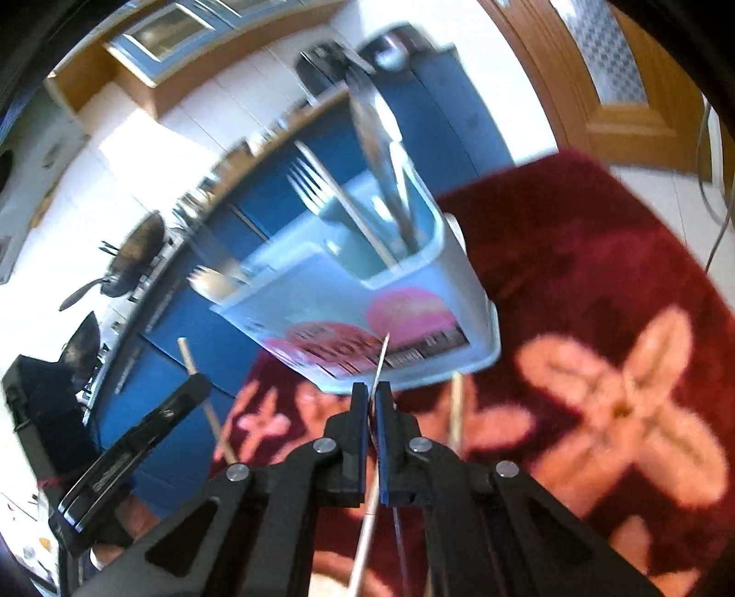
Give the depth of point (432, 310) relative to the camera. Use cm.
16.5
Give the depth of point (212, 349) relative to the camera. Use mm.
632
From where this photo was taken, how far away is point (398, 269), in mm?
146
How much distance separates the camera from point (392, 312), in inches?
6.7
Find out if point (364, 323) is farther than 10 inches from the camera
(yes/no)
No.
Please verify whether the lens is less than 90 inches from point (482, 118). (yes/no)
Yes.
